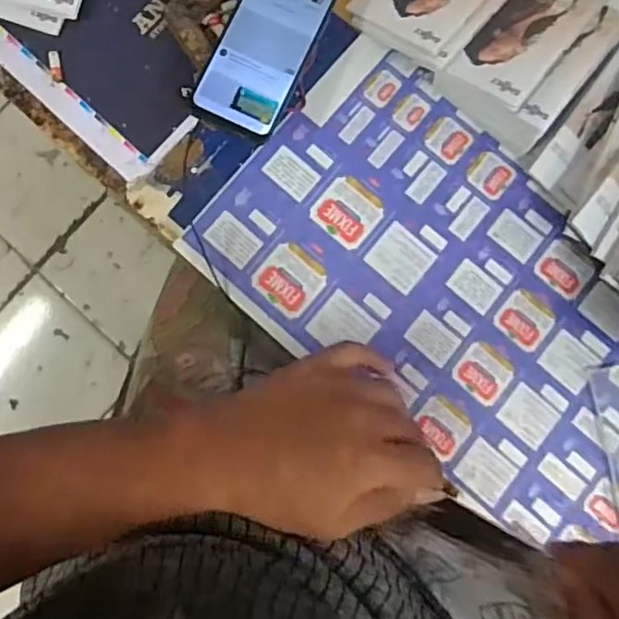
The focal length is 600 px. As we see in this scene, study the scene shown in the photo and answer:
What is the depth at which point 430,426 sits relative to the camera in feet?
1.81

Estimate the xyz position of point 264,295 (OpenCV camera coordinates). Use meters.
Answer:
(-0.042, -0.018, 0.527)

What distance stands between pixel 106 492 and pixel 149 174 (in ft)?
0.90

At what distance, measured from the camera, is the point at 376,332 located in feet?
1.78

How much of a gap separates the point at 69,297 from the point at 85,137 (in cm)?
77.5

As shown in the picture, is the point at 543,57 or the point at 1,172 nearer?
the point at 543,57

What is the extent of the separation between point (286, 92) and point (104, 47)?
0.18 meters

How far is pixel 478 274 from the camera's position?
1.816 feet

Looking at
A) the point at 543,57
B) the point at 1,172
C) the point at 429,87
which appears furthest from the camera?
the point at 1,172

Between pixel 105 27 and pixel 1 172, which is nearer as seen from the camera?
pixel 105 27

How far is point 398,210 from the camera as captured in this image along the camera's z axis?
541mm

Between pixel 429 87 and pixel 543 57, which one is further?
pixel 429 87

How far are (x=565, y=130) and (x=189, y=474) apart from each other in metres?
0.43

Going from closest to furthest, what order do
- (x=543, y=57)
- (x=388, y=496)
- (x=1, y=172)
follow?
(x=388, y=496) < (x=543, y=57) < (x=1, y=172)

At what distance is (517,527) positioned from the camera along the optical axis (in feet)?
1.86

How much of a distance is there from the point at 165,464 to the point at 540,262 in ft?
1.24

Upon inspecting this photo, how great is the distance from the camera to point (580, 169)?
1.786 ft

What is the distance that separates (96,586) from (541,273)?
423mm

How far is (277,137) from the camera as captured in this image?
1.716ft

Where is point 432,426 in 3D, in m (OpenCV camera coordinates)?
(0.098, 0.088, 0.552)

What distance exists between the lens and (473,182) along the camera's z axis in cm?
55.1

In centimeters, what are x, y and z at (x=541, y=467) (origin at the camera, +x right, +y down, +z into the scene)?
(18.8, 12.1, 57.2)

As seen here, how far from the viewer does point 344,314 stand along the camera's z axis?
0.54m
